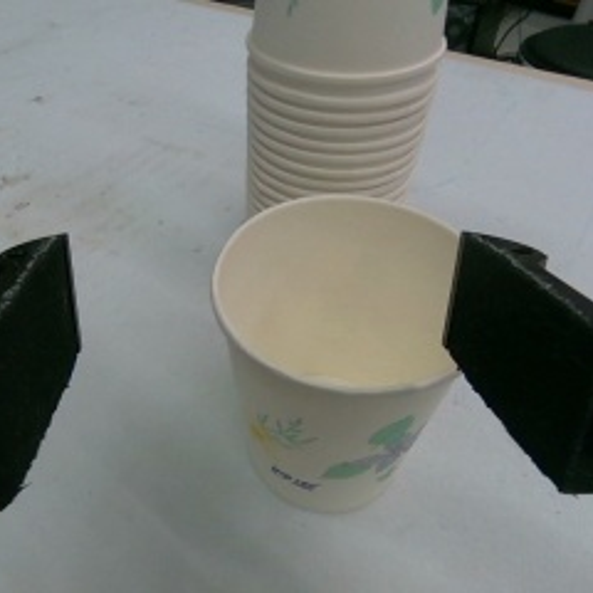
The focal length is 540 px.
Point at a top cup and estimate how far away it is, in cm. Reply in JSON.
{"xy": [366, 38], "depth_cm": 17.0}
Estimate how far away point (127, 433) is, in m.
0.198
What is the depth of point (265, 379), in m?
0.122
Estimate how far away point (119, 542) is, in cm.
17.1
